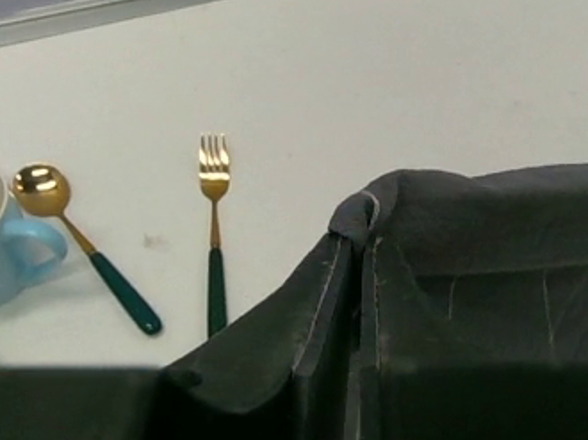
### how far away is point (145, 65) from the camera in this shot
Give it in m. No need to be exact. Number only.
0.69

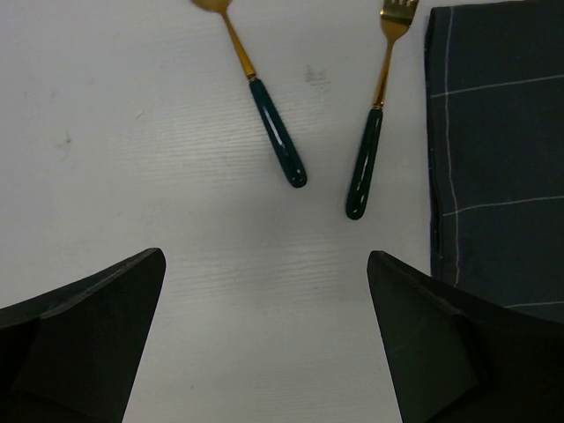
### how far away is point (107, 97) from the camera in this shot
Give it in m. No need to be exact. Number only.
0.25

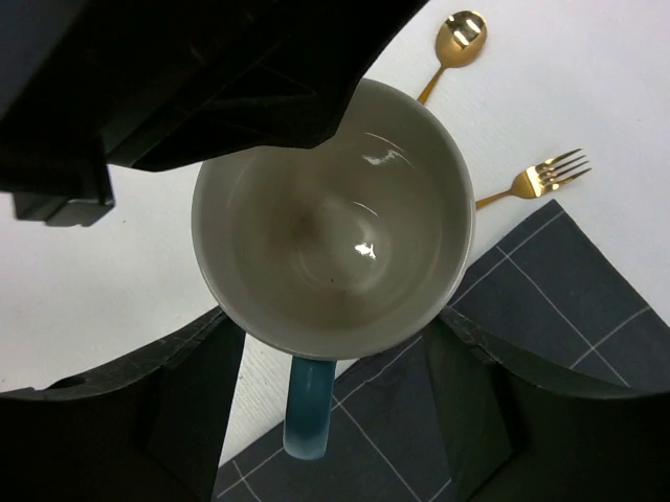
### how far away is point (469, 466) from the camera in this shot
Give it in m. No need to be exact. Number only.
0.09

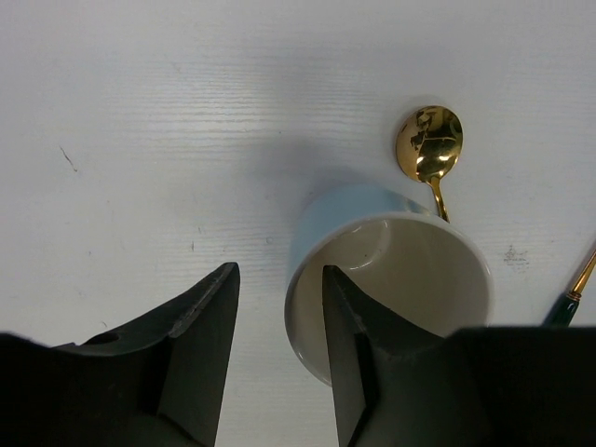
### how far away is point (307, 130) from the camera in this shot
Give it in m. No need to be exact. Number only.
0.22

